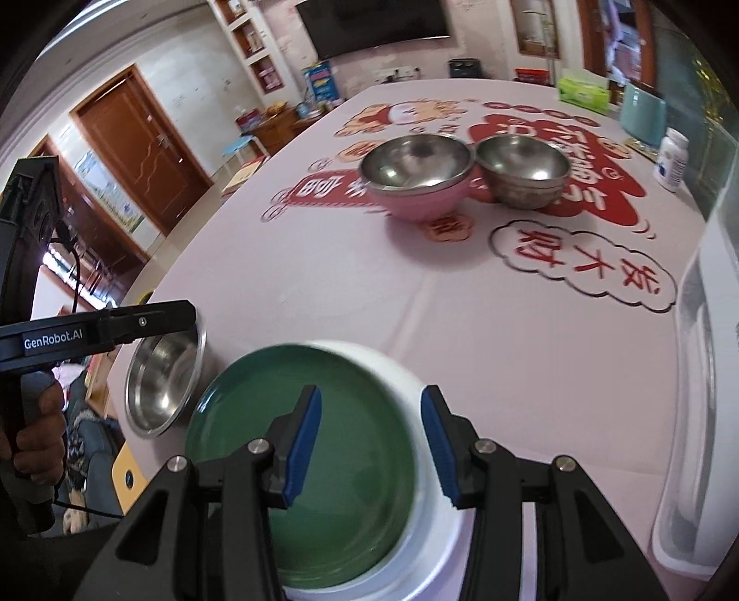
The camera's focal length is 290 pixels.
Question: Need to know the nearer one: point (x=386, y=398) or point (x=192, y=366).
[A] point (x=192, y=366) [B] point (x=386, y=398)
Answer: B

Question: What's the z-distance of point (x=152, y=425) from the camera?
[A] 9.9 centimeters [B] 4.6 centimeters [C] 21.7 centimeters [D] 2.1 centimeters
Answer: C

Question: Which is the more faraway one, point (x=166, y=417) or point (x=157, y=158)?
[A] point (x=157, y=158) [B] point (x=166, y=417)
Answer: A

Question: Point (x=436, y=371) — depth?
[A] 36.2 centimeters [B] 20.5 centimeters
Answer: B

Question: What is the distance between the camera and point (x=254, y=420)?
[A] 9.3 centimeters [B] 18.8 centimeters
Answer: B

